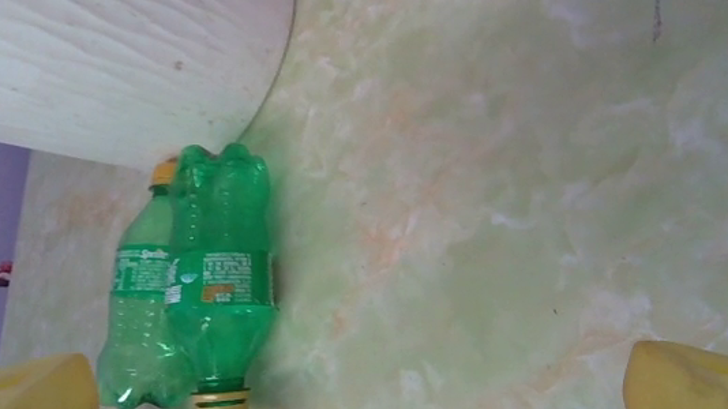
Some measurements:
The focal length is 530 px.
Q1. If the gripper was sweeping leftward in the camera view to line up with the green label at (x=141, y=262) and stopped now, which describes its error, overshot or stopped short?
A. stopped short B. overshot
A1. A

Q2. Judged from the camera's view, is the sentence 'the green bottle at (x=222, y=310) is not on the gripper's left' false or true?
A. true B. false
A2. B

